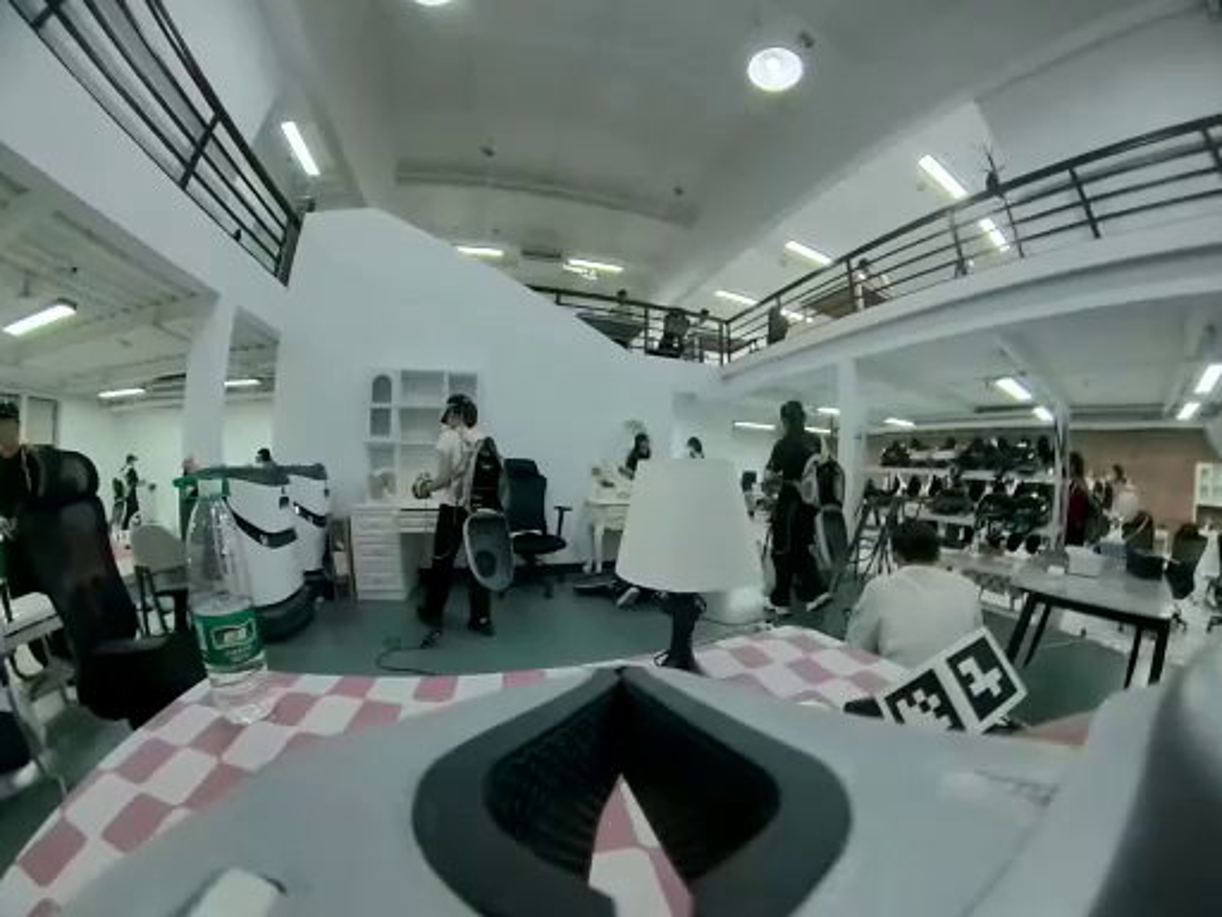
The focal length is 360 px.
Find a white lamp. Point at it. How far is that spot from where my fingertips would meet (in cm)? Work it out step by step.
Where the fingertips would meet: at (642, 655), depth ≈ 11.0 cm
White lamp: at (686, 545), depth ≈ 44.9 cm
Ahead = object depth − fingertip depth = 44.9 − 11.0 = 33.9 cm
Right of the fingertips ≈ 7.9 cm
Down from the fingertips ≈ 1.8 cm
Distance = √(ahead² + right² + down²) = √(33.9² + 7.9² + 1.8²) = 34.9 cm
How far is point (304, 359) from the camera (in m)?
2.564
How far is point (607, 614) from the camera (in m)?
2.600
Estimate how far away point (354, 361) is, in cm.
270.3
